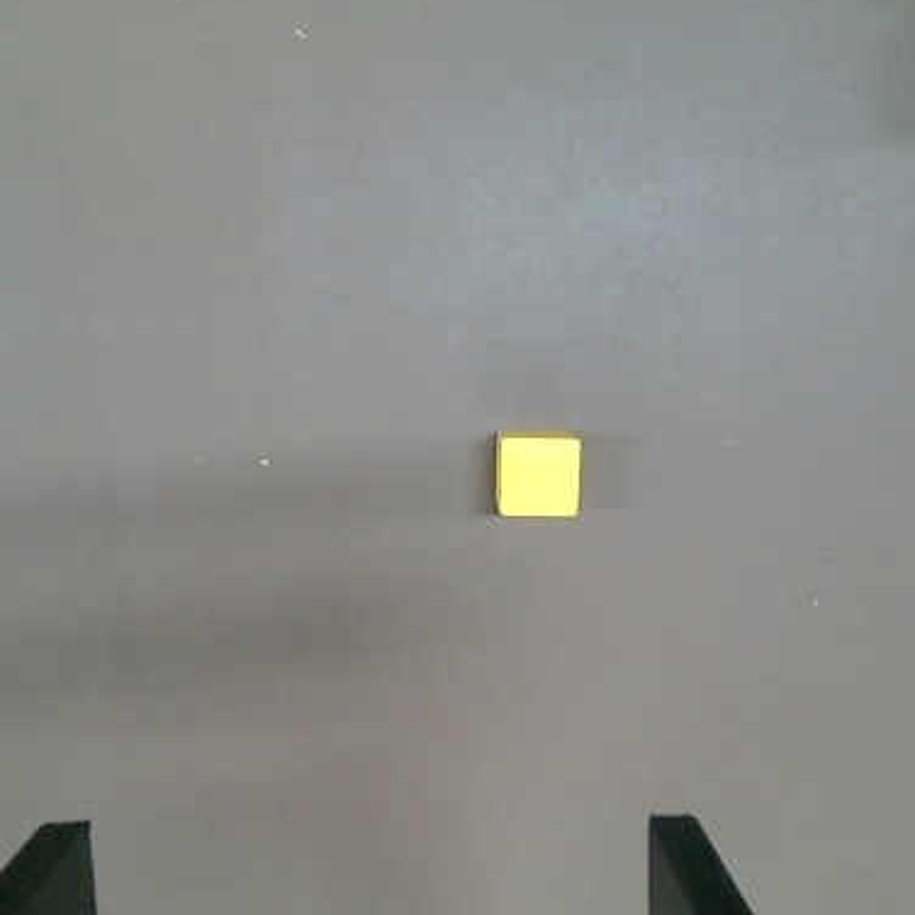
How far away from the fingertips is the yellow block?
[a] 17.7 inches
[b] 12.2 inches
a
